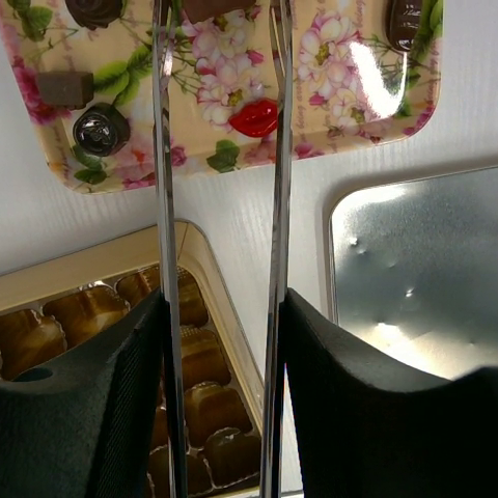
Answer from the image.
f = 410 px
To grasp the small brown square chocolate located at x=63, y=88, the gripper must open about 1.7 centimeters.
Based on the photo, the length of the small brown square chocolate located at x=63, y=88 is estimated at 2.6 centimeters.
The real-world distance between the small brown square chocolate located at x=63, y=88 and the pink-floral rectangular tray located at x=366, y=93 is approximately 15.9 centimeters.
